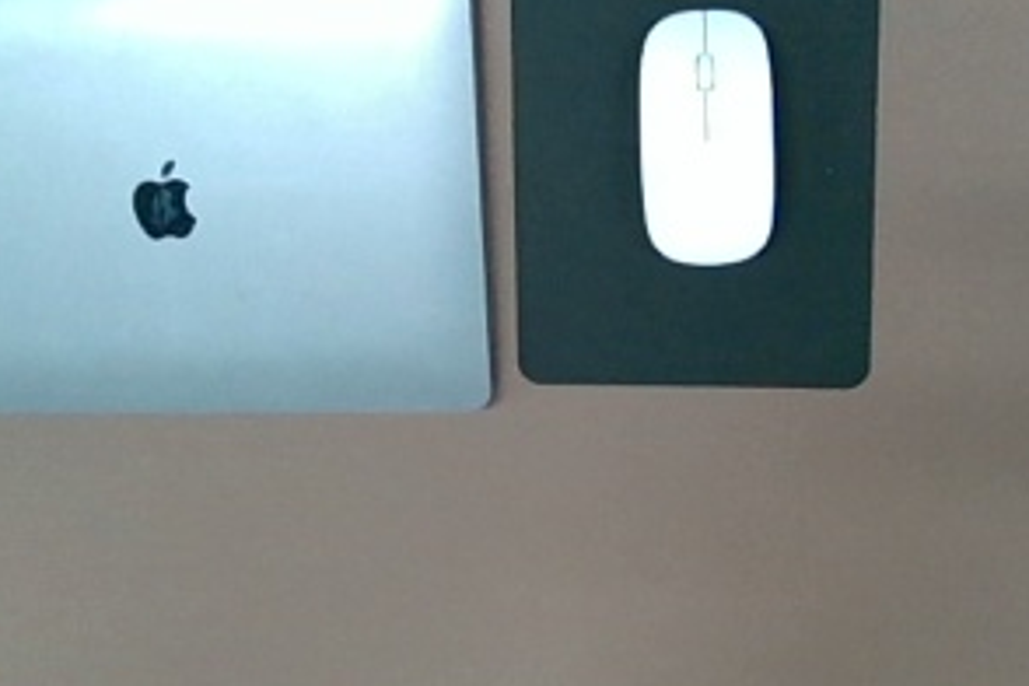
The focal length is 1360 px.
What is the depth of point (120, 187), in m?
0.636
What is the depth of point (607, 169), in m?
0.620
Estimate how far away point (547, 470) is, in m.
0.652
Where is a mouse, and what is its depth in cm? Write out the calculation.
Pixel: (705, 68)
Endpoints: (708, 8), (708, 264)
Apparent span = 264 - 8 = 256 px
Real span ≈ 11.2 cm
Distance = focal length * real span / apparent span = 1360 * 11.2 / 256 = 59.5 cm
